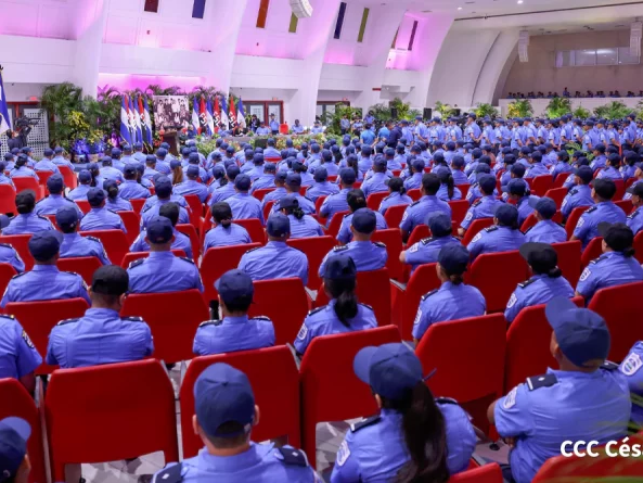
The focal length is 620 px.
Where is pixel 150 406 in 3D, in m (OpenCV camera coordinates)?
(-0.76, 0.73, 2.75)

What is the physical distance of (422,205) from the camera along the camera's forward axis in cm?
642

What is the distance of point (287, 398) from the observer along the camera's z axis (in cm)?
296

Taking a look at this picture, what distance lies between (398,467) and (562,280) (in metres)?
2.27

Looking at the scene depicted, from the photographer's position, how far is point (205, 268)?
5.17m

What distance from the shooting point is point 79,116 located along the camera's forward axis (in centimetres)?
1827

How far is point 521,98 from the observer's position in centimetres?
3805

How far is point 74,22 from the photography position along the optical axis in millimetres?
18908

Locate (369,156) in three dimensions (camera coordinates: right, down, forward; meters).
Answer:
(0.94, -1.67, 12.35)

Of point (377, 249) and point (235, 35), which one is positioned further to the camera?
point (235, 35)

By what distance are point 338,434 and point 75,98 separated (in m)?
17.2

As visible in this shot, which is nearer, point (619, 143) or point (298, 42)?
point (619, 143)

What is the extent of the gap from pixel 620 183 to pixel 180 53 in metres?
16.8

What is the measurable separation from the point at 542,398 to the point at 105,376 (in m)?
1.76

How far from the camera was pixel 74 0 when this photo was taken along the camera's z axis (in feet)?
60.8

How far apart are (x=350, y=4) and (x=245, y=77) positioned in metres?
7.21

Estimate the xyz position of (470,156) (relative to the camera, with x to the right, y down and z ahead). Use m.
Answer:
(2.97, -1.69, 12.56)

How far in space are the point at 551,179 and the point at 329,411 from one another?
8.18m

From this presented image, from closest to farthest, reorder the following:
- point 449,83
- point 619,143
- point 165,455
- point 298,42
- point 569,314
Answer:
1. point 569,314
2. point 165,455
3. point 619,143
4. point 298,42
5. point 449,83

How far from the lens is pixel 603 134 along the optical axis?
16.7 meters

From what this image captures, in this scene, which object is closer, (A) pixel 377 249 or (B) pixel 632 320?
(B) pixel 632 320

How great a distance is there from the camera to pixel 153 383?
271 cm

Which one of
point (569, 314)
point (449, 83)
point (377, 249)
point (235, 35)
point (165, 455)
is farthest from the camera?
point (449, 83)
